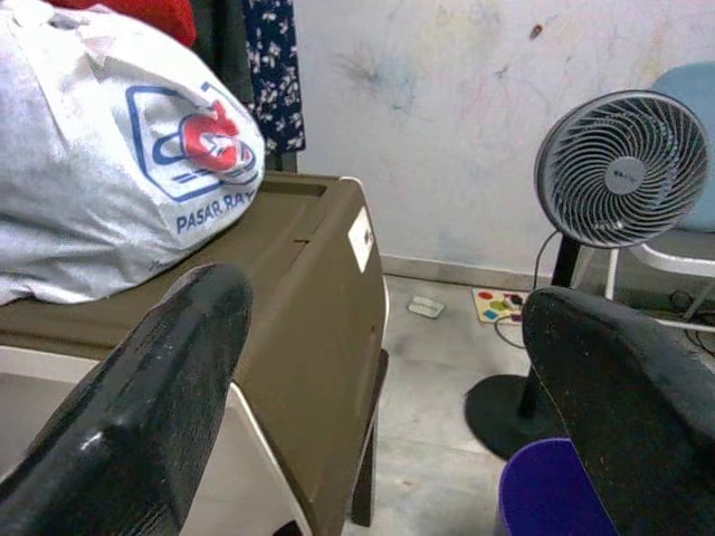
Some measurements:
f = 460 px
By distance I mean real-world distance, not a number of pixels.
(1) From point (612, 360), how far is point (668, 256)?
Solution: around 1249 mm
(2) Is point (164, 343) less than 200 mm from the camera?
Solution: yes
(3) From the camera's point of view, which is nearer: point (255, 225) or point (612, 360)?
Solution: point (612, 360)
